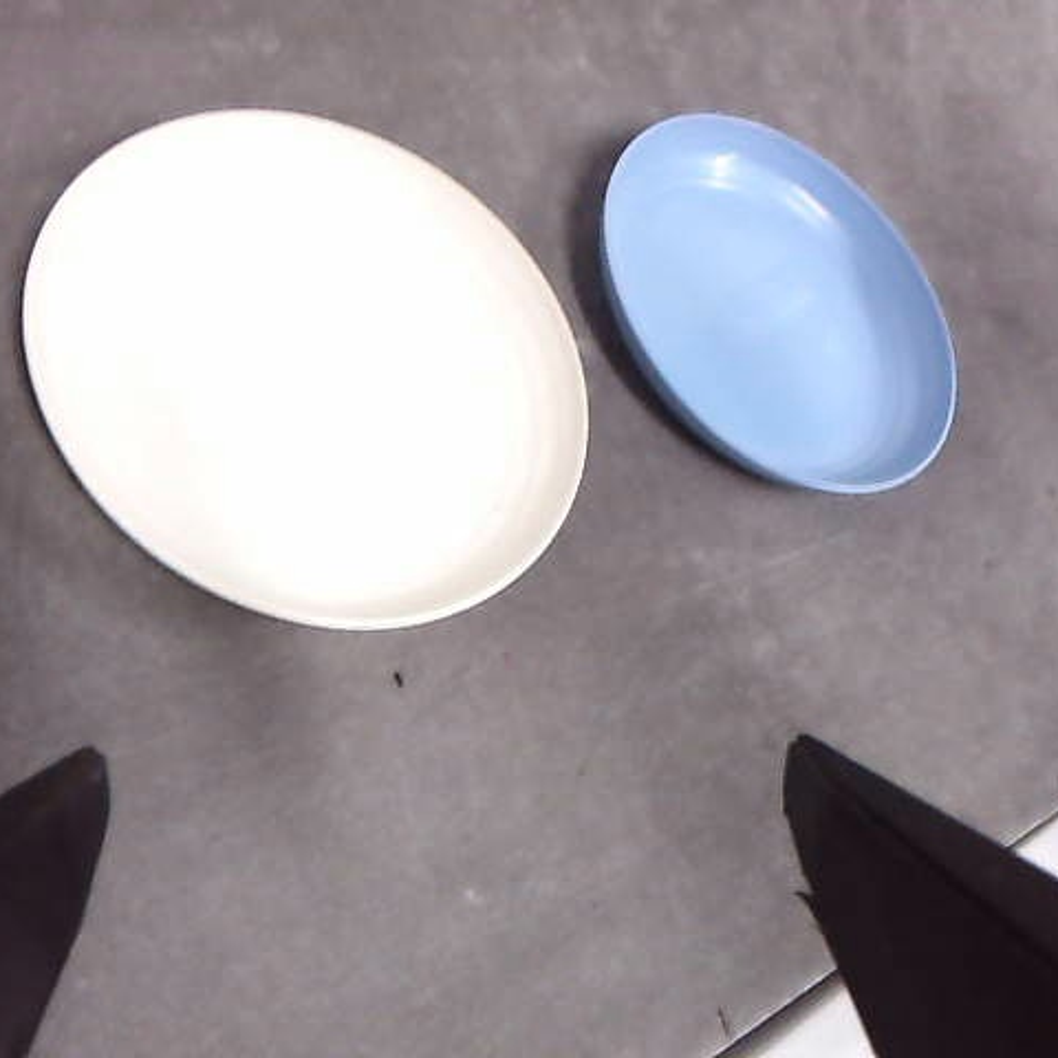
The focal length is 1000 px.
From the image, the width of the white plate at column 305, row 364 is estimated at 20.2 cm.
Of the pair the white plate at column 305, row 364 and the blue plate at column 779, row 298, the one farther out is the blue plate.
